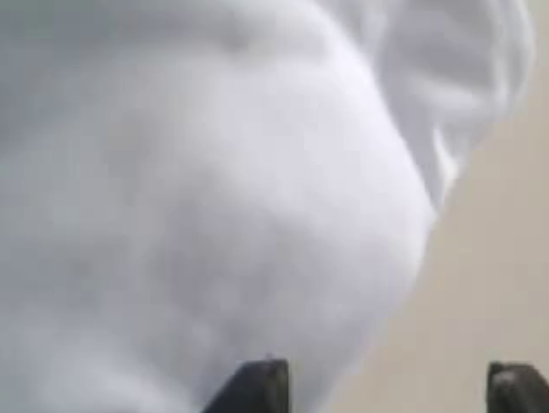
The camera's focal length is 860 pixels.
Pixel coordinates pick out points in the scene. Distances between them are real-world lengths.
spatial distance point x=410, y=308 to point x=406, y=389:
2.0 cm
less depth (point x=490, y=181 vs point x=406, y=389):
point x=406, y=389
depth of point x=326, y=406:
19.1 cm
point x=478, y=363 ↔ point x=516, y=412 distance:
15.6 cm
point x=410, y=308 z distance from camera:
22.3 cm
point x=516, y=412 depth estimate:
9.9 cm
distance from camera to point x=518, y=380:
10.7 cm
depth to point x=478, y=363:
25.1 cm
